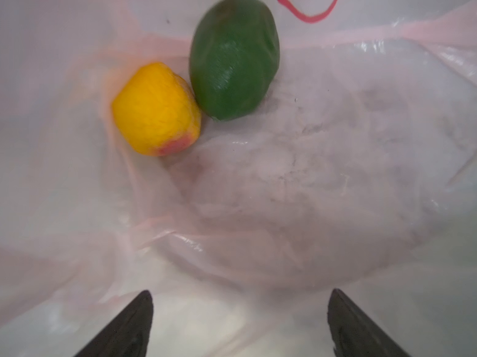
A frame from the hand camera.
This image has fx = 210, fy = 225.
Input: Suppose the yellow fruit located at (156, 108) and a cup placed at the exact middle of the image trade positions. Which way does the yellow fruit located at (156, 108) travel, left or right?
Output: right
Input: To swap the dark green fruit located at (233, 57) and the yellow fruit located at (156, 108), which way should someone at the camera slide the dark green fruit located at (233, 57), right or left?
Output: left
